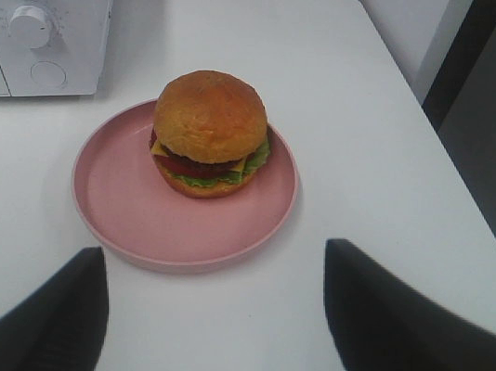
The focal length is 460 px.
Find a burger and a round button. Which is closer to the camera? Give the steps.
Burger: at (208, 138), depth ≈ 38.7 cm
Round button: at (47, 73), depth ≈ 49.4 cm
Compare the depths: 38.7 < 49.4
Answer: burger
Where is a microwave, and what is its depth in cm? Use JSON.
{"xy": [10, 21], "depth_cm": 42.9}
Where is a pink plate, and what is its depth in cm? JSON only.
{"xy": [167, 231], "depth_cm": 41.7}
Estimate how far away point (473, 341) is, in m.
0.073
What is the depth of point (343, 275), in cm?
10.6
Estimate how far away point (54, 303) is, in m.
0.087
